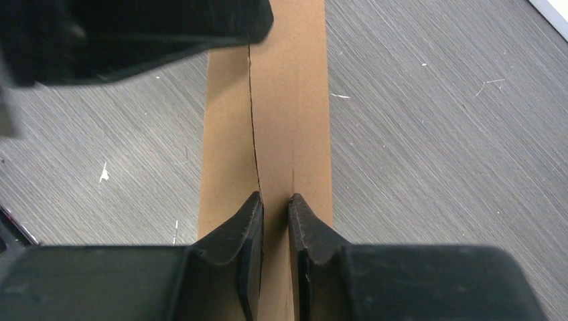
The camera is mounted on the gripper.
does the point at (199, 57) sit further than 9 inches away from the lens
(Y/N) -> Y
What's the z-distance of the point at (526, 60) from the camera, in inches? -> 15.5
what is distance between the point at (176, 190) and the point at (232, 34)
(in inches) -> 10.4
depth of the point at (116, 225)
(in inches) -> 12.7
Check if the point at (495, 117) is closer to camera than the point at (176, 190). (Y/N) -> N
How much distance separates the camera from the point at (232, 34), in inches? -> 4.0
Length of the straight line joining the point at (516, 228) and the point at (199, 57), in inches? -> 18.0
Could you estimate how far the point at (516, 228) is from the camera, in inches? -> 14.7
